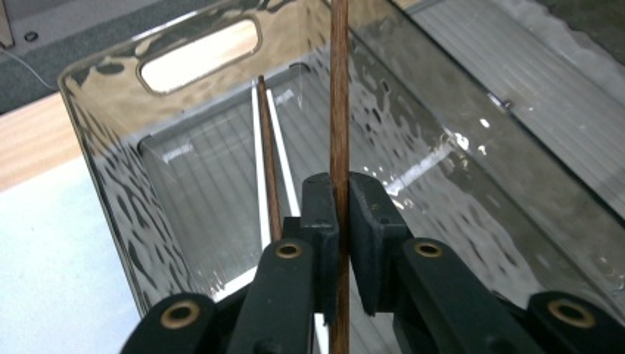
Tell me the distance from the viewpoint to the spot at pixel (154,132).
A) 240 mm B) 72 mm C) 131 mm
A
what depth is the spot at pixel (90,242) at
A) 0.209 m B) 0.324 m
A
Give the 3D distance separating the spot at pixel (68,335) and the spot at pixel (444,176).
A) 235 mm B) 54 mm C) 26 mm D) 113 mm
A
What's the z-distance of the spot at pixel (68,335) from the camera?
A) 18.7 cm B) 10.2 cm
A
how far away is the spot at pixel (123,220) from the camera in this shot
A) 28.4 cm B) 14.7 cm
B
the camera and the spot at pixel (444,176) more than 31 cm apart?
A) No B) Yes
A
